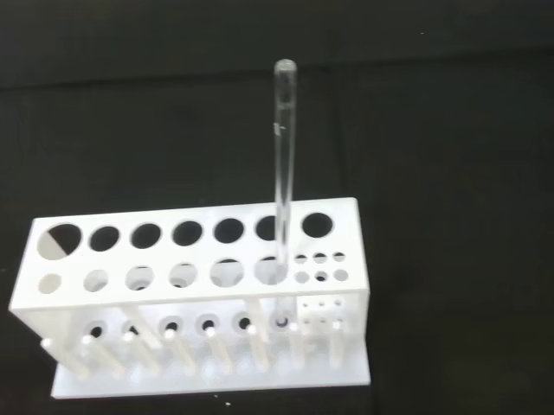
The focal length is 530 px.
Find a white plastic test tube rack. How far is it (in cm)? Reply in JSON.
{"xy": [116, 328], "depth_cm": 41.4}
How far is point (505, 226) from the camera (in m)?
0.449
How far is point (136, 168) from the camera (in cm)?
51.7
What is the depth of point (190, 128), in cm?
54.4
